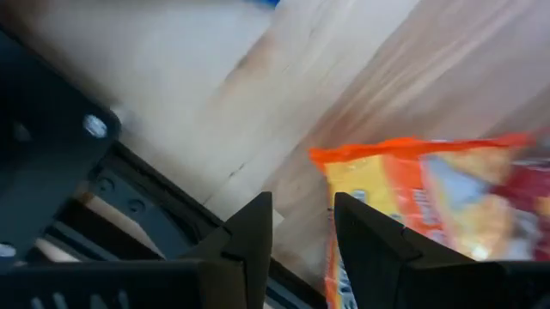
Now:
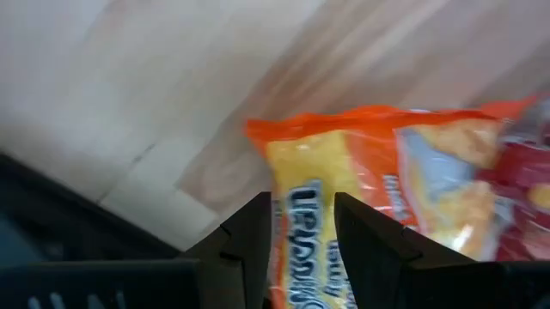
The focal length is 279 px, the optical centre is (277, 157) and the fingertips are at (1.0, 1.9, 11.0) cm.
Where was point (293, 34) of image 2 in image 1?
[343, 89]
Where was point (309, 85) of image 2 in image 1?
[354, 124]
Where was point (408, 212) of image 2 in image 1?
[434, 219]
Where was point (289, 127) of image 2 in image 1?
[339, 153]
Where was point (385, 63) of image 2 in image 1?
[413, 106]
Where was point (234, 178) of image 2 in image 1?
[298, 190]
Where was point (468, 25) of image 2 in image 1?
[478, 76]
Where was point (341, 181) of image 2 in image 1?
[380, 193]
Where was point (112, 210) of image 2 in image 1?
[211, 211]
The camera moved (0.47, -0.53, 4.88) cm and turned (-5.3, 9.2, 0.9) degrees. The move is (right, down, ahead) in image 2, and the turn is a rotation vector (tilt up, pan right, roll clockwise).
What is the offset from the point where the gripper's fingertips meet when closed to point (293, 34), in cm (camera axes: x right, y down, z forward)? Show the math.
In image 1: (343, 89)
Lens distortion: small
Corrected for the turn = (343, 89) rotated by (5.3, -9.2, -0.9) degrees = (297, 62)
Shift in y = 62 - 34 = 28 px
Pixels from centre = 62 - 157 = -95 px
Depth = (focal length * move down - pixels from centre * move ahead) / shift = (279 * (-0.53) - (-95) * 4.88) / 28 = (-147.87 - (-463.6)) / 28 = 315.73 / 28 = 11.3 cm
Right of the camera = (x - centre x) * depth / focal length = (293 - 277) * 11.3 / 279 = 0.6 cm
Down from the camera = (y - centre y) * depth / focal length = (34 - 157) * 11.3 / 279 = -5.0 cm
Offset = (right, down, depth) - fingertips = (0.6, -5.0, 11.3) - (1.0, 1.9, 11.0) = (-0.4, -6.9, 0.3) cm
Would the fingertips close on that exact spot? no
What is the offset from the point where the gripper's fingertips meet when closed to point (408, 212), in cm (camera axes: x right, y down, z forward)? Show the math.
In image 1: (434, 219)
Lens distortion: small
Corrected for the turn = (434, 219) rotated by (5.3, -9.2, -0.9) degrees = (378, 187)
Shift in x = 378 - 408 = -30 px
Pixels from centre = 378 - 277 = 101 px
Depth = (focal length * move right - pixels from centre * move ahead) / shift = (279 * 0.47 - 101 * 4.88) / (-30) = (131.13 - 492.88) / (-30) = -361.75 / (-30) = 12.1 cm
Right of the camera = (x - centre x) * depth / focal length = (408 - 277) * 12.1 / 279 = 5.7 cm
Down from the camera = (y - centre y) * depth / focal length = (212 - 157) * 12.1 / 279 = 2.4 cm
Offset = (right, down, depth) - fingertips = (5.7, 2.4, 12.1) - (1.0, 1.9, 11.0) = (4.7, 0.5, 1.1) cm
Would the fingertips close on that exact spot? maybe
